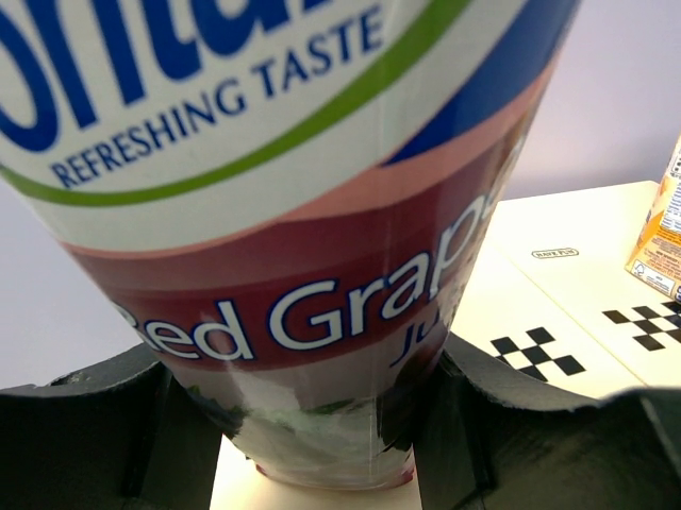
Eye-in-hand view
Would you say the board at pixel (532, 308) is behind point (472, 461), depth-wise, from the camera's view?
yes
Would you say the purple red-grape juice carton at pixel (299, 213) is behind point (22, 249), depth-wise, from the camera's view?
no
Would you say point (249, 413) is behind point (171, 26), depth-wise, from the camera's view?
yes
Would you say point (650, 179) is behind point (512, 103), depth-wise, from the camera's view?
yes
Checking: how far is the board at pixel (532, 308) from the purple red-grape juice carton at pixel (299, 213)?
The board at pixel (532, 308) and the purple red-grape juice carton at pixel (299, 213) are 26.1 cm apart.
depth of point (151, 410)
Along the camera's viewing axis, point (151, 410) is 7.8 cm out.
